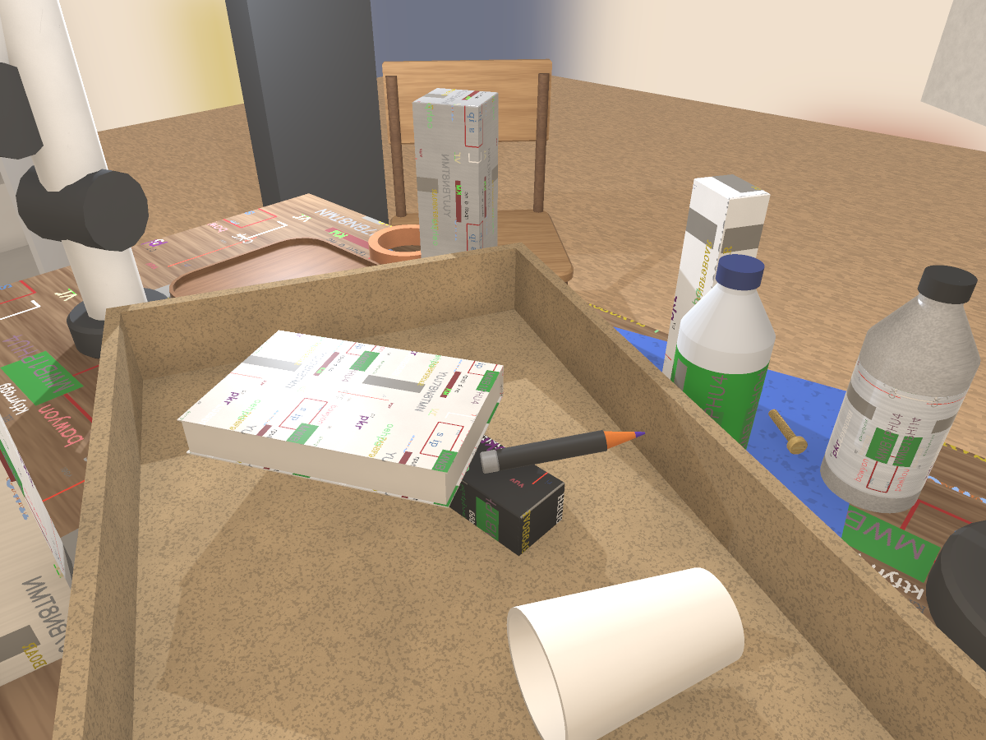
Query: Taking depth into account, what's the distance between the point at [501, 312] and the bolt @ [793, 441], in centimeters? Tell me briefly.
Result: approx 33 centimeters
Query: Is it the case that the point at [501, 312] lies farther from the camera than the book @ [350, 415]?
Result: yes
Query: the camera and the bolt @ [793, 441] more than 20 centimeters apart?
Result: yes
